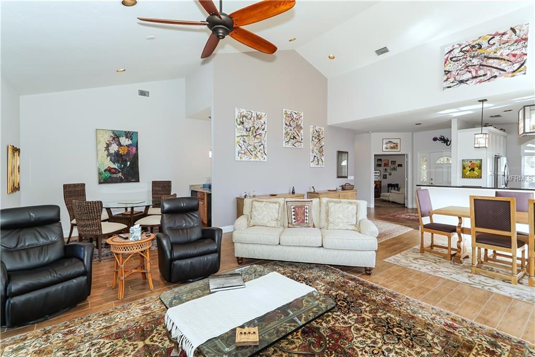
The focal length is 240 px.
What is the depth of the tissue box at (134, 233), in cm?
274.0
